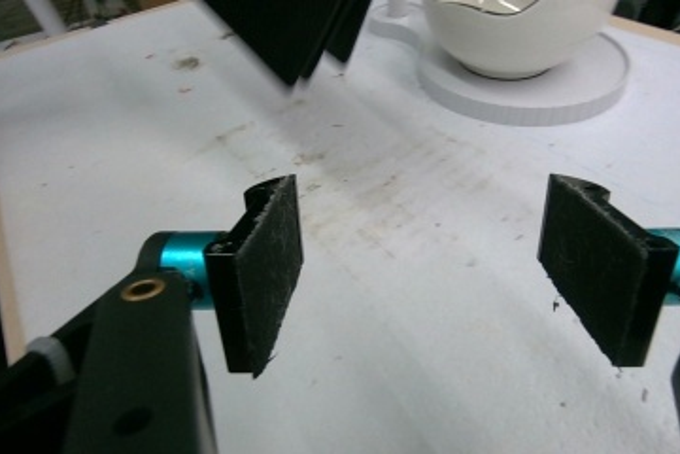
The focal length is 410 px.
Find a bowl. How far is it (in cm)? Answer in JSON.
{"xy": [510, 38], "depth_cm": 26.6}
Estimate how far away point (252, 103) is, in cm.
33.6
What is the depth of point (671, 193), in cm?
23.5
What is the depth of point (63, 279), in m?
0.221
